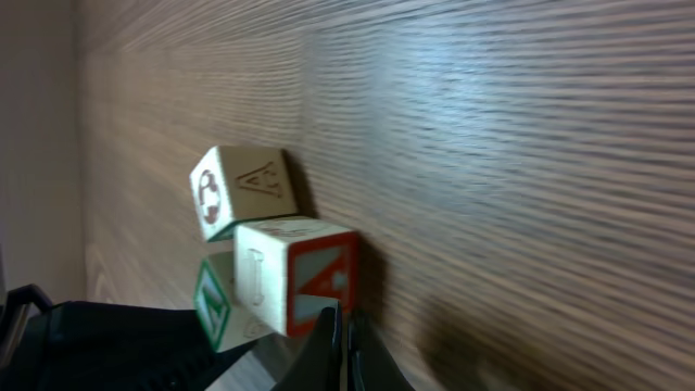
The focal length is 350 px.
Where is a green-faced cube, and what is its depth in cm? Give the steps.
Pixel: (232, 327)
Endpoints: (203, 261), (243, 342)
Size in the image = √((243 − 203)² + (342 − 261)²) = 90 px
Real size ≈ 3.6 cm
Distance = focal length × real size ÷ size in the image = 350 × 3.6 ÷ 90 = 14.0 cm
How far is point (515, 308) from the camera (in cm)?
8.3
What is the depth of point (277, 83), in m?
0.150
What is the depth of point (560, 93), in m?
0.074
